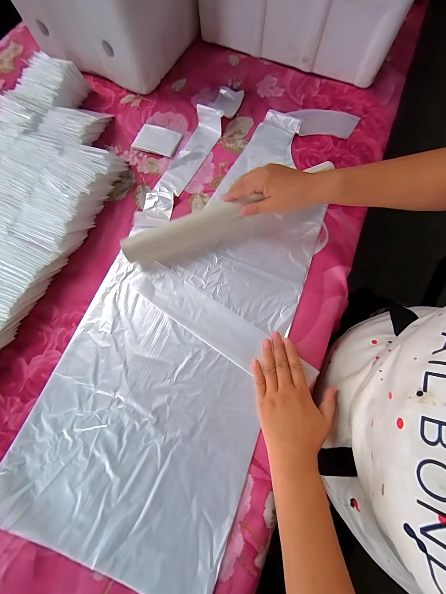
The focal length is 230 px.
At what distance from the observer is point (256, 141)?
444 mm

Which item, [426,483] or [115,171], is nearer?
[426,483]

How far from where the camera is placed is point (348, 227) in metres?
0.40

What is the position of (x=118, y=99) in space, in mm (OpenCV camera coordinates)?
(-217, -410, 480)

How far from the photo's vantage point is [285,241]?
0.40 meters

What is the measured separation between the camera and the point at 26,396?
327 mm

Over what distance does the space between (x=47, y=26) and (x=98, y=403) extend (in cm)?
69.0

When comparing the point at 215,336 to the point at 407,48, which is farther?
the point at 407,48

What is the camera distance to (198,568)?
269 mm

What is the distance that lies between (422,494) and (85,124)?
653mm

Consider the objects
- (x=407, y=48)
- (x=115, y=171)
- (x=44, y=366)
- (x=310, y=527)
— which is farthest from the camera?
(x=407, y=48)

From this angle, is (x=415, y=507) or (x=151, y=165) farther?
(x=151, y=165)

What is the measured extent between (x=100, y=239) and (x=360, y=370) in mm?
449

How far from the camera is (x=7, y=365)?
0.34 m

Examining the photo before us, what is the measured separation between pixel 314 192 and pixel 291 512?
1.198ft

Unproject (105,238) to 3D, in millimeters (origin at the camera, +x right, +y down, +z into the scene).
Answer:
(-201, -100, 397)

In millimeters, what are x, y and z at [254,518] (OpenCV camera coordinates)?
(39, 274, 285)

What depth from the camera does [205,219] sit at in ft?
1.20

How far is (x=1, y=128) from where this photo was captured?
41.7cm

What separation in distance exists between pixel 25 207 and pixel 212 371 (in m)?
0.39

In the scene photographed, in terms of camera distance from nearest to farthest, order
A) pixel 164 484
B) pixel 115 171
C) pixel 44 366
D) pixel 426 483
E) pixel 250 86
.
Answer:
1. pixel 426 483
2. pixel 164 484
3. pixel 44 366
4. pixel 115 171
5. pixel 250 86

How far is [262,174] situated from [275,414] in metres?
0.31

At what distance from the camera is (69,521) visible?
28.5 centimetres
